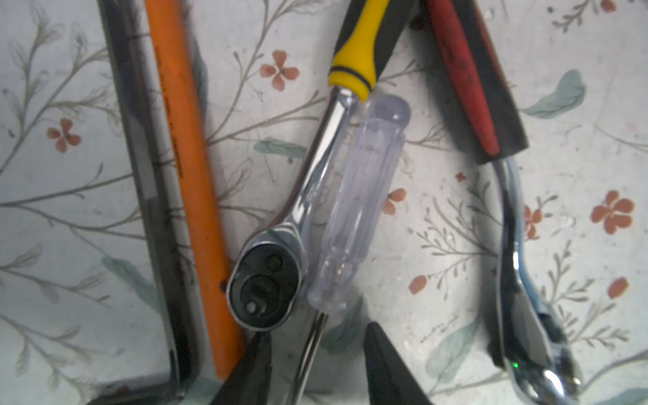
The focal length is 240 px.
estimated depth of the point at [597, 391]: 10.5 centimeters.
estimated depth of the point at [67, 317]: 9.5 centimeters.
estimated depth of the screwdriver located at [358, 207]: 9.4 centimeters.
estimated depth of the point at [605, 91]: 9.9 centimeters.
